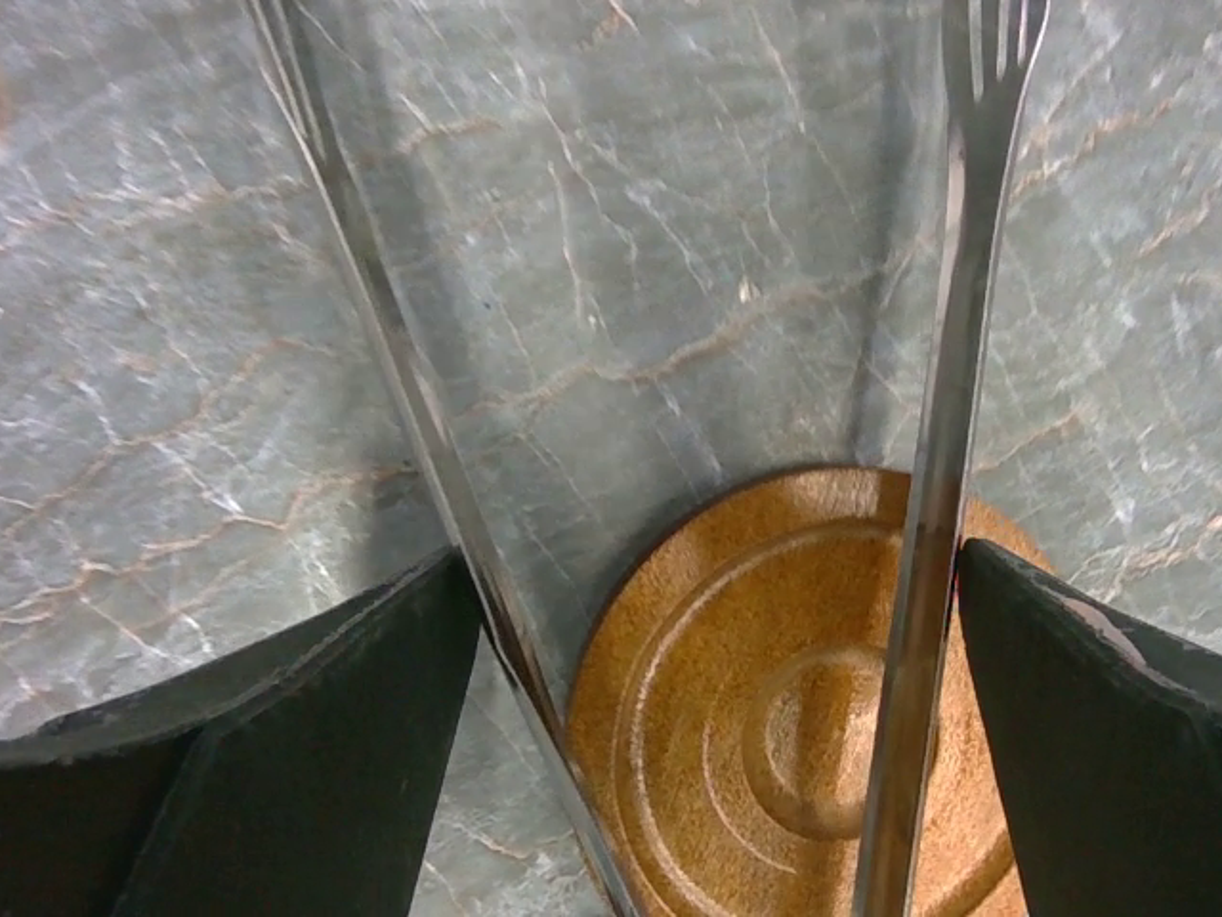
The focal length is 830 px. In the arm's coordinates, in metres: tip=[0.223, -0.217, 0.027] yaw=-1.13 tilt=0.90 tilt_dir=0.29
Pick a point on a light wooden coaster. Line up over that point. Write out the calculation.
Light wooden coaster: at (722, 711)
Spot straight below the gripper: (711, 561)
Offset right in the picture ≈ 0.002 m
Offset up in the picture ≈ -0.030 m
Picture right, in the arm's axes = (cos(yaw), sin(yaw)) = (cos(-1.13), sin(-1.13)) = (0.427, -0.904)
Picture up, in the arm's axes = (-sin(yaw), cos(yaw)) = (0.904, 0.427)
Move = offset right × picture right + offset up × picture up = 0.002 × (0.427, -0.904) + (-0.030) × (0.904, 0.427) = (-0.026, -0.015) m
New position = tip + move = (0.223, -0.217) + (-0.026, -0.015) = (0.197, -0.232) m
Length of the move = √((-0.026)² + (-0.015)²) = 0.030 m
Already lined up (within 0.02 m)? 0.030 ≥ 0.02, so no
